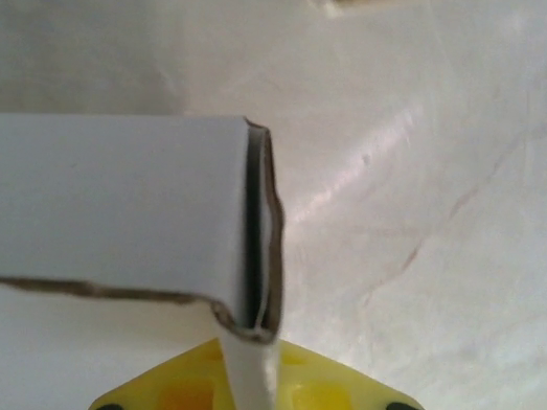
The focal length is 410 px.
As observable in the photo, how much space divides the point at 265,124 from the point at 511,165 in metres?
0.07

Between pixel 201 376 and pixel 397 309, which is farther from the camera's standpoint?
pixel 397 309

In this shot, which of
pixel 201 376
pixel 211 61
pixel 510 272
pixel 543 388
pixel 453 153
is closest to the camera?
pixel 201 376

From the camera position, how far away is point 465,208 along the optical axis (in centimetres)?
12.9

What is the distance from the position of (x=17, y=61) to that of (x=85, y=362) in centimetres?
10.0

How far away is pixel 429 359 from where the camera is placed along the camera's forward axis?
0.17 m

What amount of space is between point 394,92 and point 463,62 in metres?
0.02

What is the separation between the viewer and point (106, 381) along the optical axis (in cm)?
14.4

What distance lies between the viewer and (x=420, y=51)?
10.1 centimetres

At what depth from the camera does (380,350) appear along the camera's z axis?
162mm

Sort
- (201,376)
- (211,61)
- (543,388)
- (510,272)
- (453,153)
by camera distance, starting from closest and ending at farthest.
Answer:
(201,376)
(211,61)
(453,153)
(510,272)
(543,388)

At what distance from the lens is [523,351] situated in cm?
17.3

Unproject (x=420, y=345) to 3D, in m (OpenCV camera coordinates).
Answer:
(0.057, 0.055, 0.163)

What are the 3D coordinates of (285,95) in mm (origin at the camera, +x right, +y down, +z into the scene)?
(3, -27, 102)

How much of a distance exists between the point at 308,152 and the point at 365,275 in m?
0.05

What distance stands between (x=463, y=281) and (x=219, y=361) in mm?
103

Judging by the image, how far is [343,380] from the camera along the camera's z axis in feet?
0.23

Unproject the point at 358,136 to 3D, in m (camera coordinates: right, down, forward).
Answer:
(0.022, -0.018, 0.111)

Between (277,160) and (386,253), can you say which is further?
(386,253)

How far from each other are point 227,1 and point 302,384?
79 millimetres

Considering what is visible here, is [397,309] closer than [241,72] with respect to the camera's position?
No

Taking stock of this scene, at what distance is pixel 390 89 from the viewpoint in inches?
4.13

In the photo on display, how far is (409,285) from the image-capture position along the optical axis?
144 millimetres
